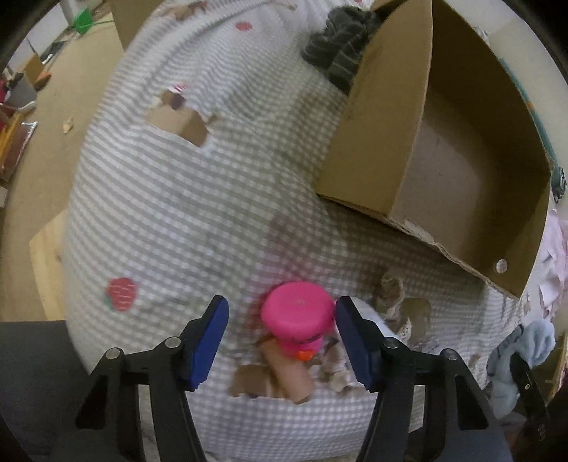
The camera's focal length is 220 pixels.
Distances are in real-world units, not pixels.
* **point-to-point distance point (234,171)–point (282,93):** 3.8in
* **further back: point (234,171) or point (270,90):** point (270,90)
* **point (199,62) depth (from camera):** 5.6in
